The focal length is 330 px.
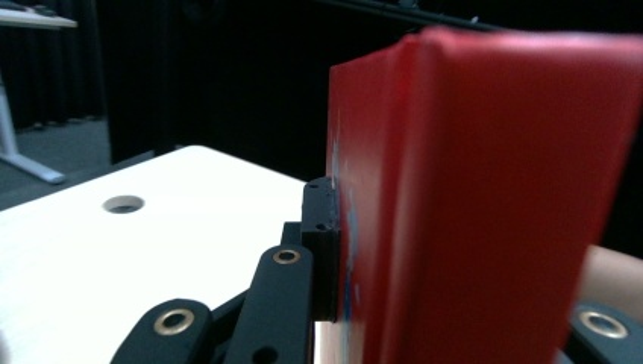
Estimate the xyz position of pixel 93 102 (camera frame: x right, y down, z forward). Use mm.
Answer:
(-1639, -574, 2344)

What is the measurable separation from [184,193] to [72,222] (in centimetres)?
14.9

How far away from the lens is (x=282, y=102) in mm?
1552

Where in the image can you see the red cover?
(492, 197)

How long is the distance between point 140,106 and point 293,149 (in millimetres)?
754

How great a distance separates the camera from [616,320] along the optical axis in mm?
65

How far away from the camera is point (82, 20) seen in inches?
83.53

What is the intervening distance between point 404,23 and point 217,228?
1.15 metres

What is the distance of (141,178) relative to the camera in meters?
0.53

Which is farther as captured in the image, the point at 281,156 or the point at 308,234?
the point at 281,156

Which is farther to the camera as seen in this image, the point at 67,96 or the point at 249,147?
the point at 67,96

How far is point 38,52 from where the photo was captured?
1973 millimetres

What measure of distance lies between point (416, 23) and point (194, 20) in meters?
1.03

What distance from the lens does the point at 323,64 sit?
1428 mm

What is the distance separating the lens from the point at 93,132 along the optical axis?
7.291ft

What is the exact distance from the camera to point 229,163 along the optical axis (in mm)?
648

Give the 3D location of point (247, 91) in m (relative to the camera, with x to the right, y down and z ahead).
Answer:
(-0.357, -0.439, 1.593)

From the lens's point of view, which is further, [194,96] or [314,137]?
[194,96]
